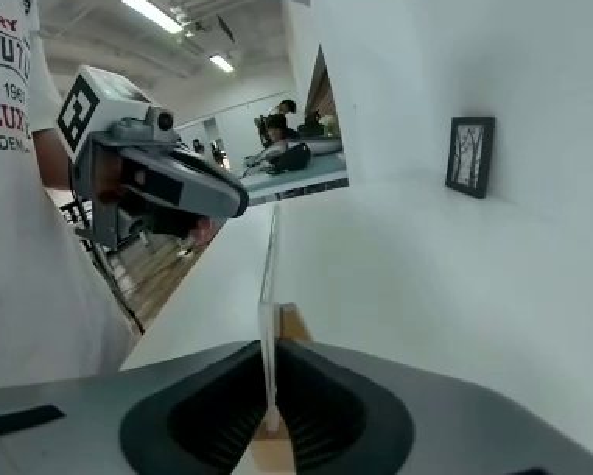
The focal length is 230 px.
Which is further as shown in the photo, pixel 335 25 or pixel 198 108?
pixel 198 108

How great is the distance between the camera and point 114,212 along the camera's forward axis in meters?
0.18

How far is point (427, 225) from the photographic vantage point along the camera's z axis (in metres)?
0.37

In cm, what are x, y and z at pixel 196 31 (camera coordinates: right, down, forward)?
(-135.7, -289.9, 247.3)

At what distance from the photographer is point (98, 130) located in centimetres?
14.5

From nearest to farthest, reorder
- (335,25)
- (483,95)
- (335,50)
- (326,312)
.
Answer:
1. (326,312)
2. (483,95)
3. (335,25)
4. (335,50)

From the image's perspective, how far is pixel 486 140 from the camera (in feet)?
1.18

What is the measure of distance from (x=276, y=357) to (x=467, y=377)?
163 mm

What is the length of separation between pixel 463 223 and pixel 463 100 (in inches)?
10.83

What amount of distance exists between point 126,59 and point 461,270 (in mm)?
5216

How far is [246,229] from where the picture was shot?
0.56 meters

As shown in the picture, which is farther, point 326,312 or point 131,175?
point 326,312

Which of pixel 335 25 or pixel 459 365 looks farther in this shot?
pixel 335 25

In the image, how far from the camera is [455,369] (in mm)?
161

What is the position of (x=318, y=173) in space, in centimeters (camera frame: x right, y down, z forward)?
(11.0, -31.5, 114.0)

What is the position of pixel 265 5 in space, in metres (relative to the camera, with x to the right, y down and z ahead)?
(-0.398, -3.471, 2.608)

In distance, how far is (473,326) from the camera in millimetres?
191

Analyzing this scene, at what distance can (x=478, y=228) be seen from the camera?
1.063 ft

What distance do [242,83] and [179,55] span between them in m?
1.44

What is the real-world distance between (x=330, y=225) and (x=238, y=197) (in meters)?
0.32

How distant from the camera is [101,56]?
2.48 m

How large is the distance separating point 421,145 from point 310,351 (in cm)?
69.8

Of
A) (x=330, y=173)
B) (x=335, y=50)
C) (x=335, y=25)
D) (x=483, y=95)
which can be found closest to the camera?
(x=483, y=95)
